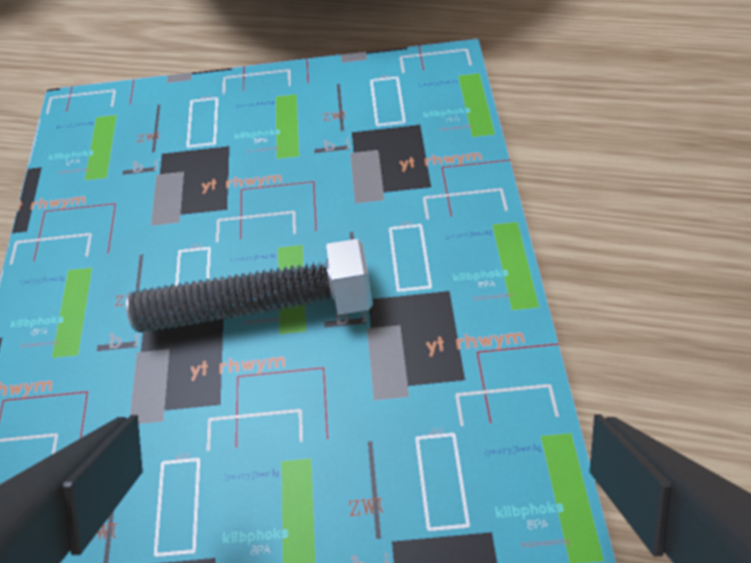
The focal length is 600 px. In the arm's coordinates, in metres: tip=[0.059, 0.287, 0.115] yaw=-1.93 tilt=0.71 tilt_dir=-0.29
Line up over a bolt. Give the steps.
Bolt: pixel (256, 292)
Spot straight below the gripper: (375, 485)
Offset right in the picture ≈ -0.031 m
Offset up in the picture ≈ 0.047 m
Picture right, in the arm's axes = (cos(yaw), sin(yaw)) = (cos(-1.93), sin(-1.93)) = (-0.352, -0.936)
Picture up, in the arm's axes = (-sin(yaw), cos(yaw)) = (0.936, -0.352)
Move = offset right × picture right + offset up × picture up = -0.031 × (-0.352, -0.936) + 0.047 × (0.936, -0.352) = (0.055, 0.012) m
Goal = tip + move = (0.059, 0.287) + (0.055, 0.012) = (0.114, 0.299) m
Length of the move = √(0.055² + 0.012²) = 0.056 m
Lined up before moving (within 0.02 m)? 0.056 ≥ 0.02, so no
